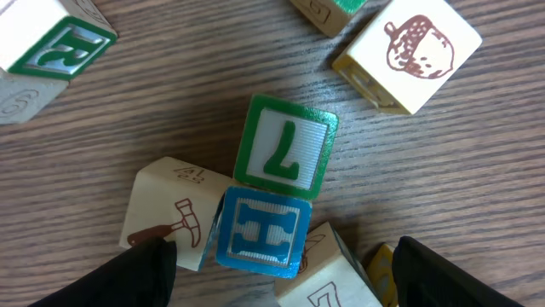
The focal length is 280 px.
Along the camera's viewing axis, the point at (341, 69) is 10.7 centimeters out.
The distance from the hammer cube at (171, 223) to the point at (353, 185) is 7.7 centimeters.
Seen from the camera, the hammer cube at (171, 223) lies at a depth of 9.7 centimeters.
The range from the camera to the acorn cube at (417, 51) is 8.6 centimeters.
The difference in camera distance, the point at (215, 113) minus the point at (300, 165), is 2.8 centimeters.
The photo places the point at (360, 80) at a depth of 10.0 centimeters.
